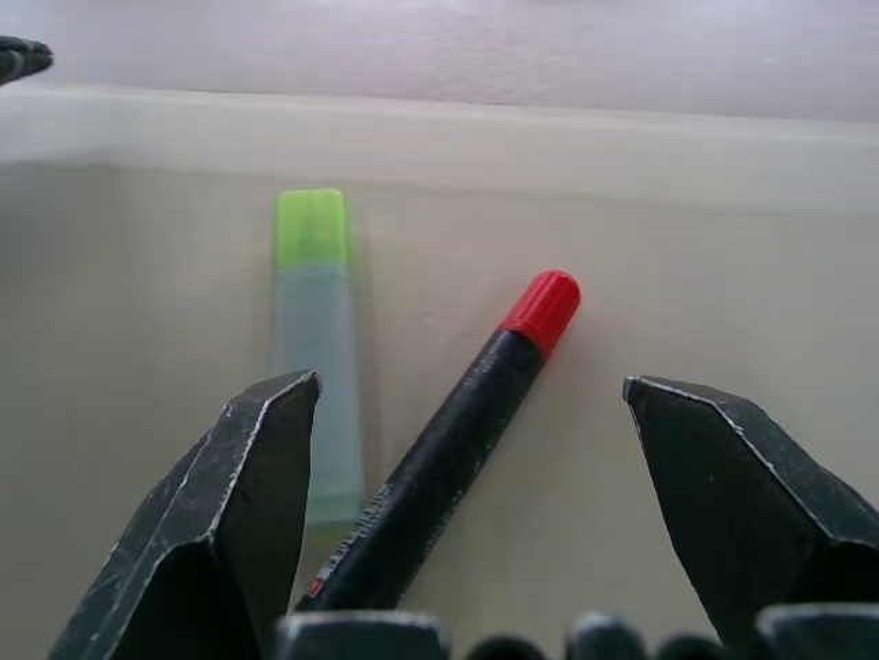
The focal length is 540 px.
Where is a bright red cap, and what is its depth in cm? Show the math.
Pixel: (544, 311)
Edge pixels: (523, 294), (566, 323)
Size in the image = sqrt((566 - 523)^2 + (323 - 294)^2) = 52 px
Physical size: about 1.5 cm
Distance = focal length * physical size / size in the image = 540 * 1.5 / 52 = 15.6 cm
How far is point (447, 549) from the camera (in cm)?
12.9
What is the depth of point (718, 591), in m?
0.07
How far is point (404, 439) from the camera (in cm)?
14.2
